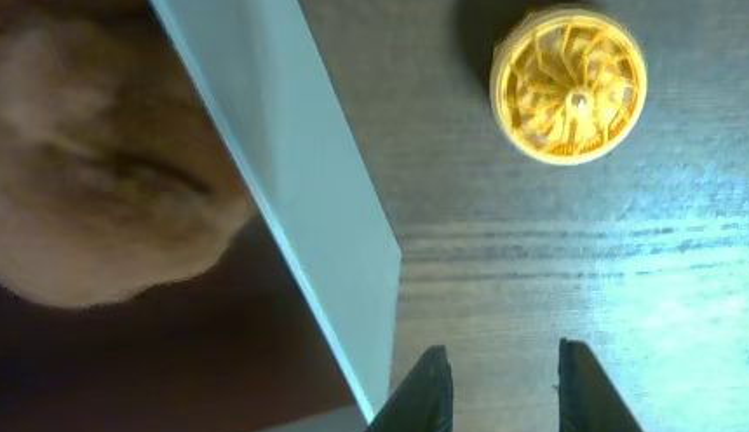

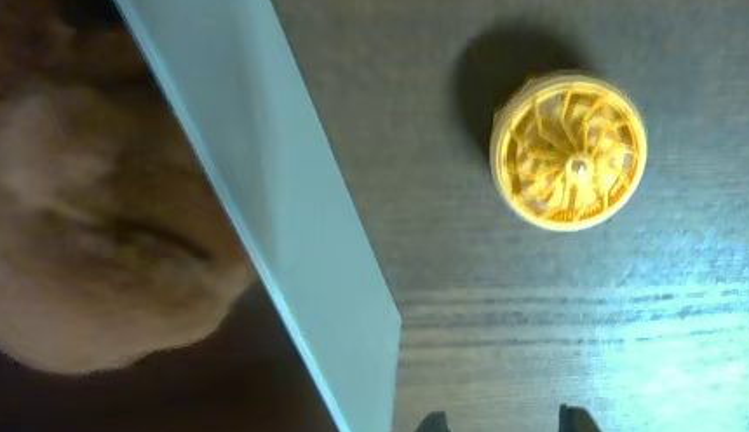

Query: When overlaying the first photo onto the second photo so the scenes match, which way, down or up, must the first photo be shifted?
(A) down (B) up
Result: (A)
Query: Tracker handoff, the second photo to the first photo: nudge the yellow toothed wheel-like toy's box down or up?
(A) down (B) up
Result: (B)
